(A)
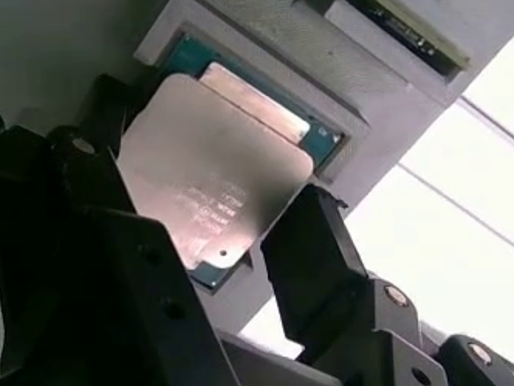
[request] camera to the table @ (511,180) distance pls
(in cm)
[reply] 18.6 cm.
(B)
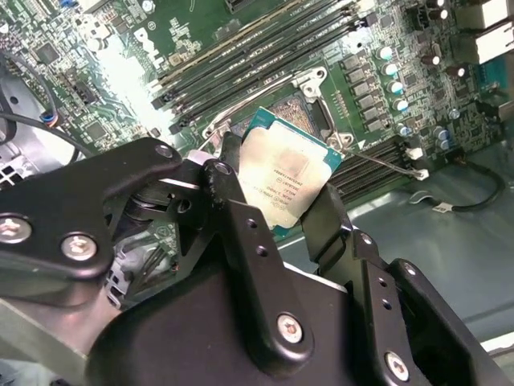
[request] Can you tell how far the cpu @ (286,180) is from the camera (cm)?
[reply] 14.5 cm.
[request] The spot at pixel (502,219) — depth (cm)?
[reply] 20.6 cm.
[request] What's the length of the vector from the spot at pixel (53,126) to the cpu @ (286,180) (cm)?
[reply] 20.0 cm.
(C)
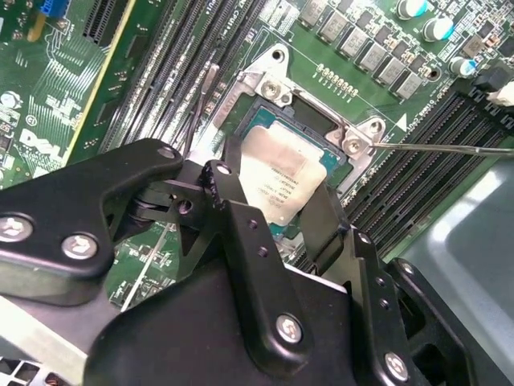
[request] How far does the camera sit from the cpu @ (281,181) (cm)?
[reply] 15.5 cm.
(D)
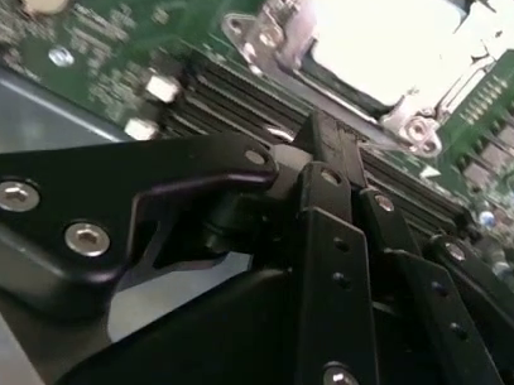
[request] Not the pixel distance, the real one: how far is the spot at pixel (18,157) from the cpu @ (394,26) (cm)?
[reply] 14.0 cm.
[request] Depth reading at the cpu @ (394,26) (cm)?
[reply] 17.6 cm.
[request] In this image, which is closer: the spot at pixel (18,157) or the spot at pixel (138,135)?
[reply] The spot at pixel (18,157).
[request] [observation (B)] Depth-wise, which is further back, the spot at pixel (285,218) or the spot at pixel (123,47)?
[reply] The spot at pixel (123,47).
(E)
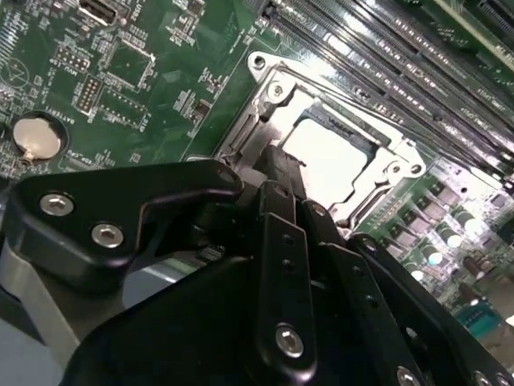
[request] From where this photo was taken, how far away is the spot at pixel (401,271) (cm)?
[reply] 11.3 cm.
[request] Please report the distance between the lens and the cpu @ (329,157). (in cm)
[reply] 16.6 cm.
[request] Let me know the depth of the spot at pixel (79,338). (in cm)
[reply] 6.1 cm.
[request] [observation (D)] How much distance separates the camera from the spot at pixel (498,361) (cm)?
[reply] 9.7 cm.
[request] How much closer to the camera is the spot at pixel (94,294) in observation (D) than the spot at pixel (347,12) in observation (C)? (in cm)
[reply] 5.9 cm.
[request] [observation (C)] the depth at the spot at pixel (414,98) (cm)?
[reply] 14.5 cm.
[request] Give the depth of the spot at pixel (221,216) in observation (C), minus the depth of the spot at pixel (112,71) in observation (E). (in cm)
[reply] -6.1 cm.
